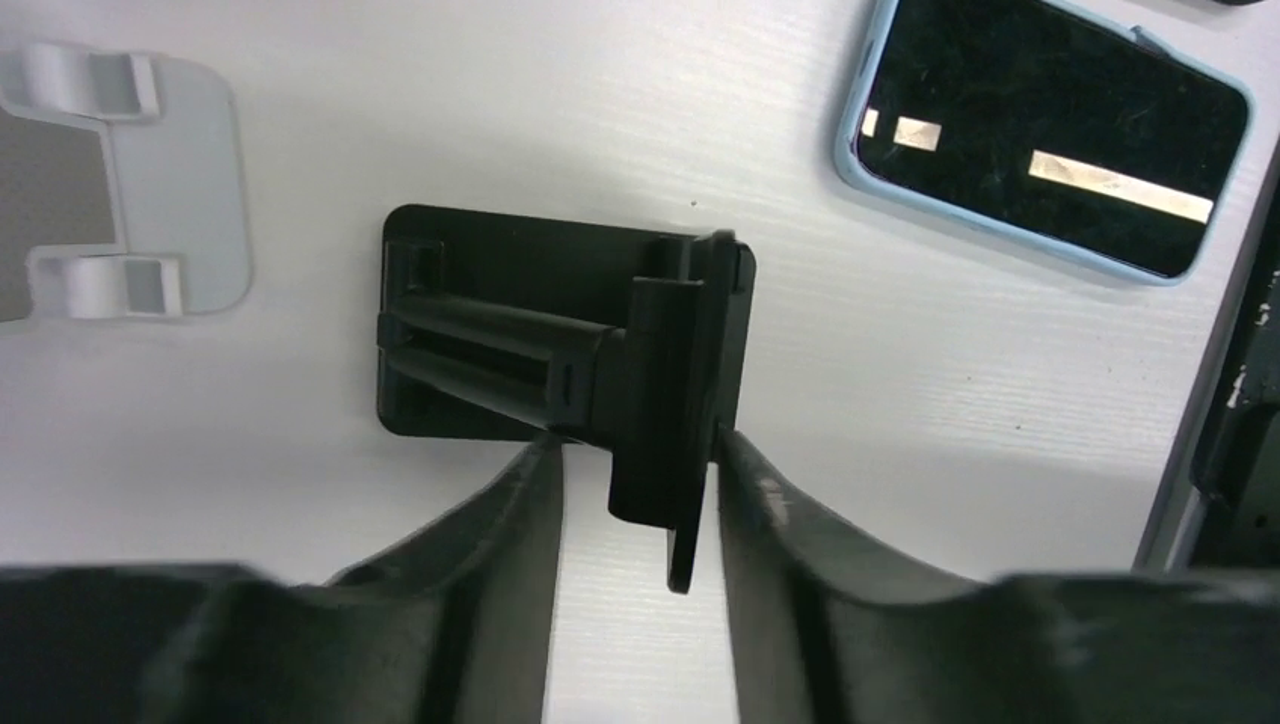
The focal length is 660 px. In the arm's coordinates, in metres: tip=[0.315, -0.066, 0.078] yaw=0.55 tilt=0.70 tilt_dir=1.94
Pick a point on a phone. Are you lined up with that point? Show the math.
Phone: at (1033, 124)
Spot straight below the gripper: (641, 445)
Gap right in the image ≈ 0.141 m
Gap up in the image ≈ 0.083 m
Image right, in the arm's axes = (cos(yaw), sin(yaw)) = (cos(0.55), sin(0.55)) = (0.853, 0.523)
Image up, in the arm's axes = (-sin(yaw), cos(yaw)) = (-0.523, 0.853)
Move = gap right * image right + gap up * image up = 0.141 * (0.853, 0.523) + 0.083 * (-0.523, 0.853) = (0.077, 0.145) m
New position = tip + move = (0.315, -0.066) + (0.077, 0.145) = (0.392, 0.079) m
Length of the move = sqrt(0.077^2 + 0.145^2) = 0.164 m
Lined up (within 0.02 m)? 0.164 >= 0.02, so no
